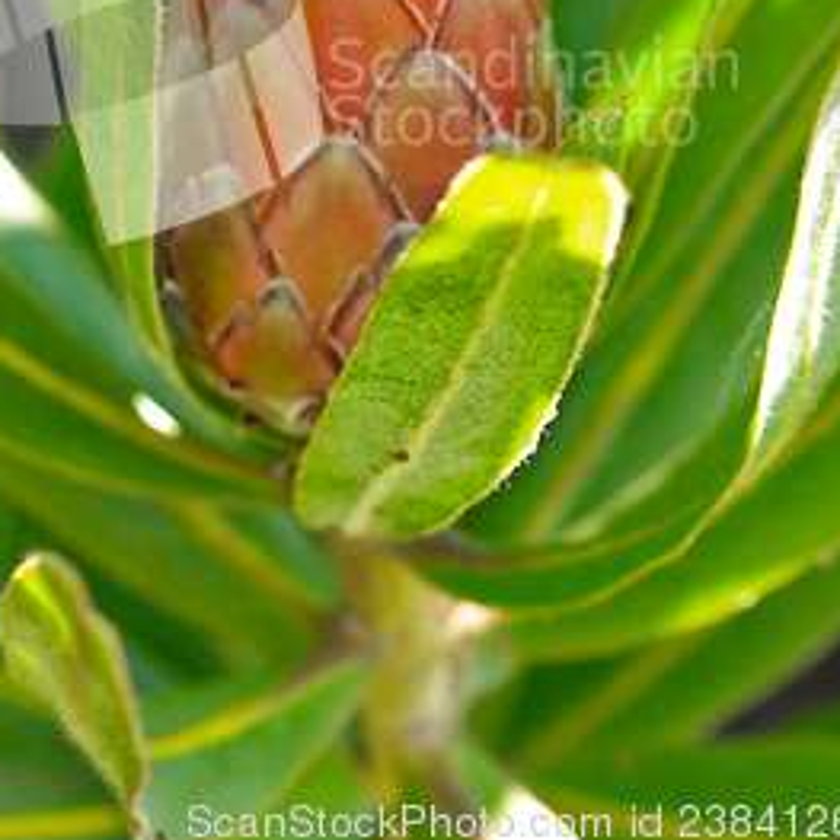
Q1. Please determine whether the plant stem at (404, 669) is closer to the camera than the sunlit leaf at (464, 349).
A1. no

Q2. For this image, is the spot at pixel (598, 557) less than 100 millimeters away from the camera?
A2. no

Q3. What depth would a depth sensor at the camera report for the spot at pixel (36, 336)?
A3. 278 millimeters

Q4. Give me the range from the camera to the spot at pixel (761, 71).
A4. 275 millimeters

